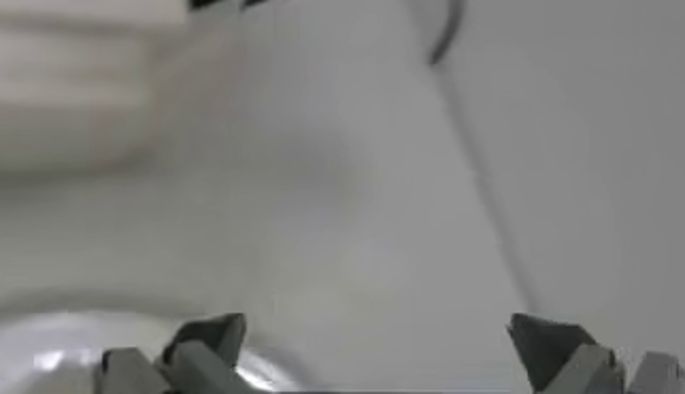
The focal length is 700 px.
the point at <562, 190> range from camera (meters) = 0.515
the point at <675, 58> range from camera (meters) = 0.422
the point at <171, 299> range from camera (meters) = 0.372
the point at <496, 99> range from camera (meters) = 0.527
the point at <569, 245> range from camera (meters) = 0.498
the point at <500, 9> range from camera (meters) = 0.565
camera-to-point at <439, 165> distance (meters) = 0.482
